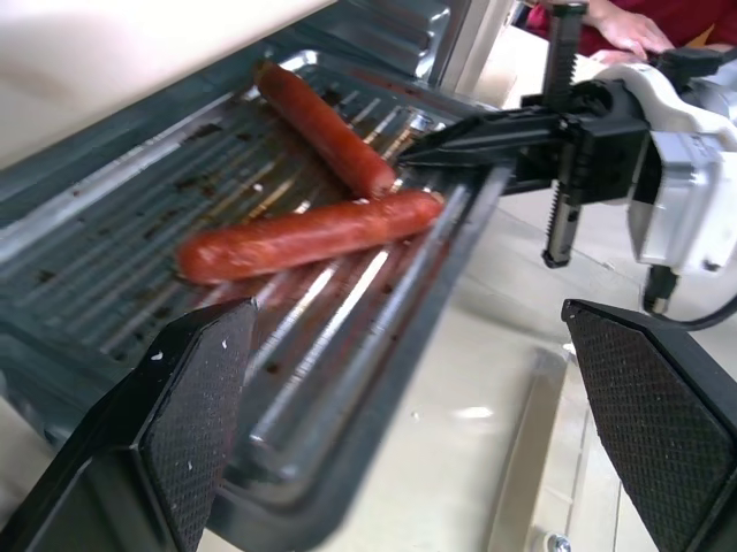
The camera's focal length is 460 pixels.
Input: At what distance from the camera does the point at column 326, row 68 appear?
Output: Roughly 26.7 centimetres
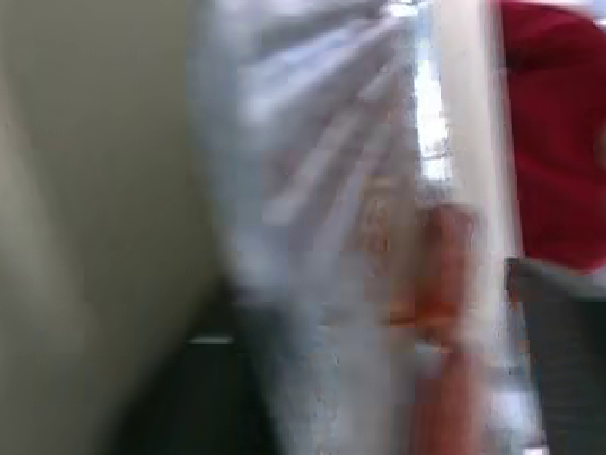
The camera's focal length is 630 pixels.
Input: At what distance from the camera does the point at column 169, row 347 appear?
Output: Roughly 7.0 centimetres
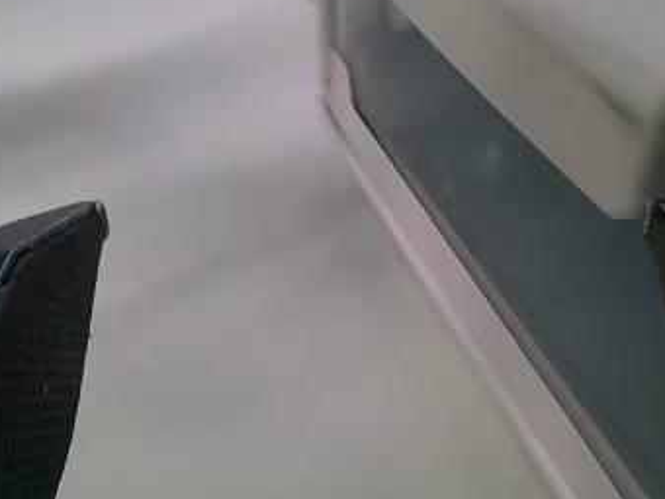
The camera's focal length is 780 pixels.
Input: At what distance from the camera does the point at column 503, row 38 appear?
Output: Roughly 10.9 centimetres
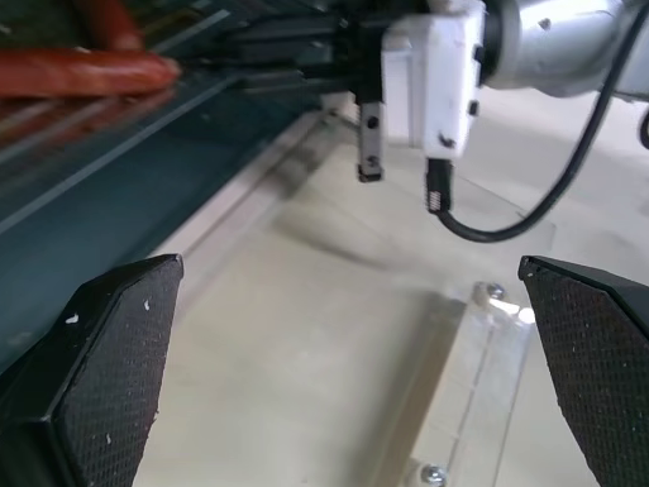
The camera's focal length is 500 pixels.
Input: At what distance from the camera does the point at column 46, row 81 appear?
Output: Roughly 18.6 centimetres
